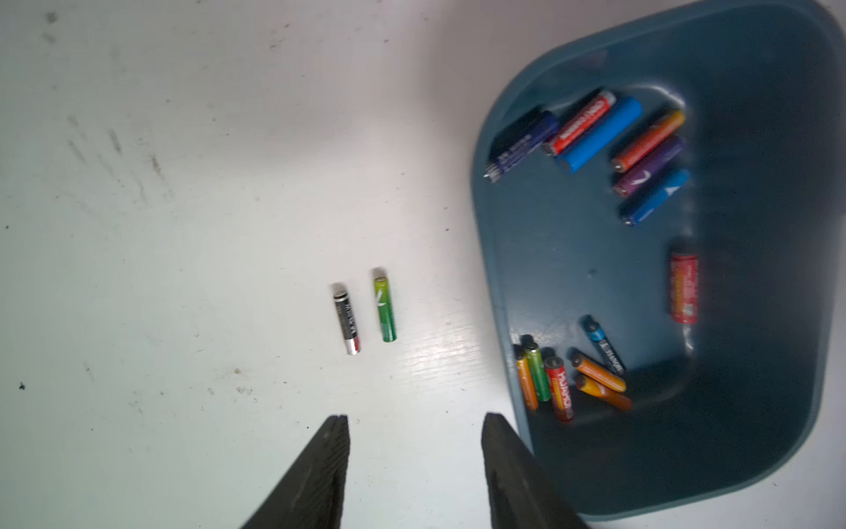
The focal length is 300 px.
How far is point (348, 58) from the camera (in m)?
0.172
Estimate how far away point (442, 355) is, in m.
0.221
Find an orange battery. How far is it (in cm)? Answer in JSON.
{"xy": [671, 122], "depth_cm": 17.4}
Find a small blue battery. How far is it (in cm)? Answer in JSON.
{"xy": [627, 111], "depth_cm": 17.0}
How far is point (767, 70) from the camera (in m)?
0.135
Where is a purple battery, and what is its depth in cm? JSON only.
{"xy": [647, 168], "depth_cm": 18.0}
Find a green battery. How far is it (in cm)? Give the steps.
Pixel: (380, 283)
Edges: (379, 277), (390, 341)
Apparent size = √((390 − 379)² + (341 − 277)²) = 65 px
Physical size ≈ 4.4 cm
Distance from the camera = focal length × physical size / apparent size = 300 × 4.4 / 65 = 20.3 cm
